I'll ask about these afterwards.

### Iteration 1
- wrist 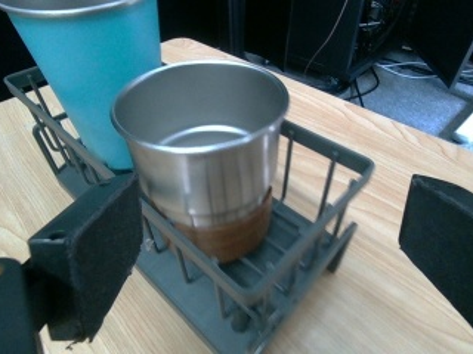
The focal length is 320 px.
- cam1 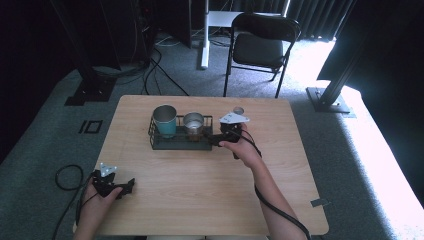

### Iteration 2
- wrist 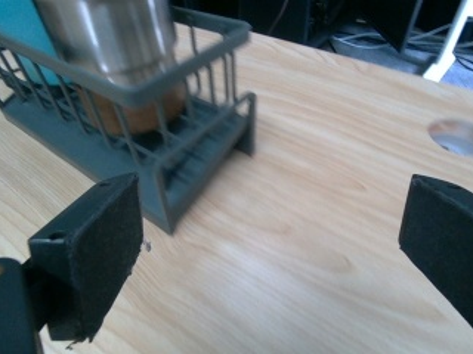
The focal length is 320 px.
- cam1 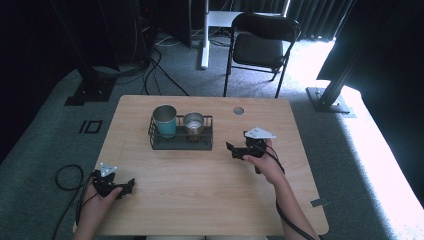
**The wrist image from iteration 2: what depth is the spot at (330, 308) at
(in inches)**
6.7

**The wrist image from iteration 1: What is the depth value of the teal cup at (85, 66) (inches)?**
6.7

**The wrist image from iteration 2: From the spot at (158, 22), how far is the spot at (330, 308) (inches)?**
7.0

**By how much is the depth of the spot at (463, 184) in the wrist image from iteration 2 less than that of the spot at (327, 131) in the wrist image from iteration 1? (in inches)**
4.4

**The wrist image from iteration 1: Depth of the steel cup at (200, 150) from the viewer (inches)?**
4.7

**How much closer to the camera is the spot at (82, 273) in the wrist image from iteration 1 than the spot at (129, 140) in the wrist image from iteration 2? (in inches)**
5.0

